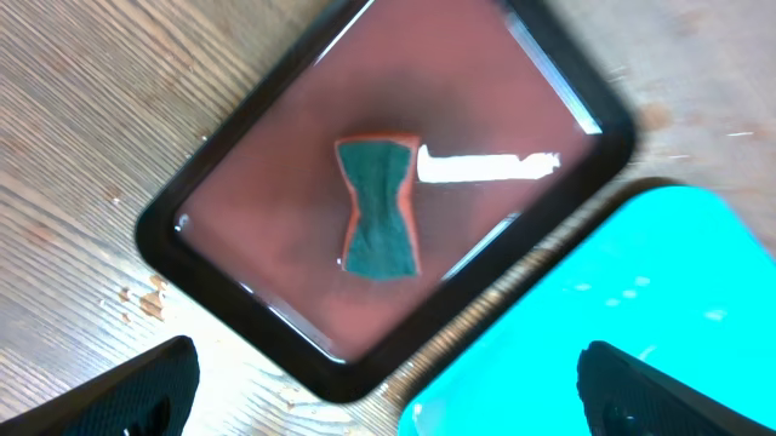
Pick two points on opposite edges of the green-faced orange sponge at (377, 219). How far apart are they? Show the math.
Real size ≈ 9.3 cm
Opposite edges: (377, 135), (377, 280)
Apparent size = 280 − 135 = 145 px
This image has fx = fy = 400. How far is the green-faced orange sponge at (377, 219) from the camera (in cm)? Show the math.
Depth = focal length × real size / apparent size = 400 × 9.3 / 145 = 25.7 cm
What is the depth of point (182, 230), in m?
0.270
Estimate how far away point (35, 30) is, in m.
0.236
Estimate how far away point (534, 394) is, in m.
0.324
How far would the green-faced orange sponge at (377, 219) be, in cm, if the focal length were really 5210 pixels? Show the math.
Depth = focal length × real size / apparent size = 5210 × 9.3 / 145 = 334.2 cm
